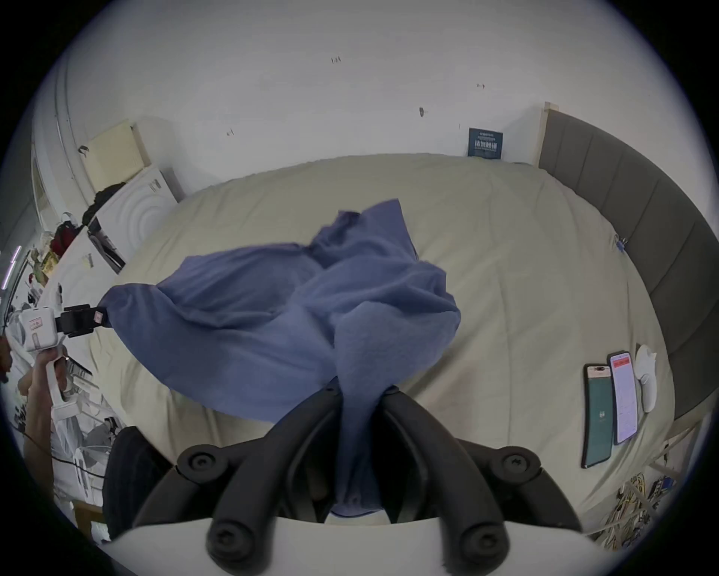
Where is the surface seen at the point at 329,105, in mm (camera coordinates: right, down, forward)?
(-136, -814, 717)

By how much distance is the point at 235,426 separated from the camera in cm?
22.2

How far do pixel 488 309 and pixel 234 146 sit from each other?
1.34 meters

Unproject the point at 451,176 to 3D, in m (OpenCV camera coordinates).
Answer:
(0.289, -0.349, 0.570)

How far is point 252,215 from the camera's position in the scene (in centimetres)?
56.6

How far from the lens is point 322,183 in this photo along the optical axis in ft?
2.10

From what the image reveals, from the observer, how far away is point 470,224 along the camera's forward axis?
403 millimetres

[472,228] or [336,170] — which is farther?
[336,170]

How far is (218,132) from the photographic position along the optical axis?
0.80 meters

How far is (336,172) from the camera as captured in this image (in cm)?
69.7

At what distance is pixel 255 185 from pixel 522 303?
0.97 metres

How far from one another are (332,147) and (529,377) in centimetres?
110.1

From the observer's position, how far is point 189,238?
57.0cm

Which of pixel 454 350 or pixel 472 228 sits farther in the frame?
pixel 472 228

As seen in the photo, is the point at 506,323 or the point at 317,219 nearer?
the point at 506,323

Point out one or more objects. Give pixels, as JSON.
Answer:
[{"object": "headboard", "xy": [629, 218]}]

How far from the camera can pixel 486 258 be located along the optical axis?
341 millimetres

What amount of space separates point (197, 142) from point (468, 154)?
4.981ft
